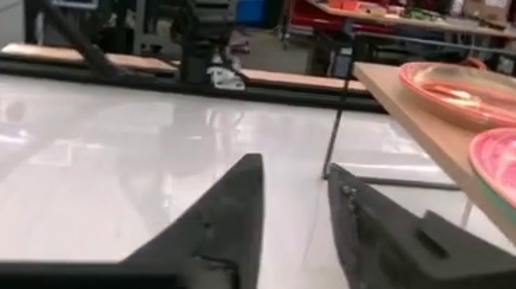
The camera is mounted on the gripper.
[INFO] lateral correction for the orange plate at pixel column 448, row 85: Right
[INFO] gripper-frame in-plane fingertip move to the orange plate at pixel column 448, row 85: 7 inches to the right, then 3 inches down
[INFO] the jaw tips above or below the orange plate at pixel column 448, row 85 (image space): Below
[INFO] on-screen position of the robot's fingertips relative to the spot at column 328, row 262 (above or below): Above
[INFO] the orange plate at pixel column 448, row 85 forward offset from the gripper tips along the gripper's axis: 12 inches
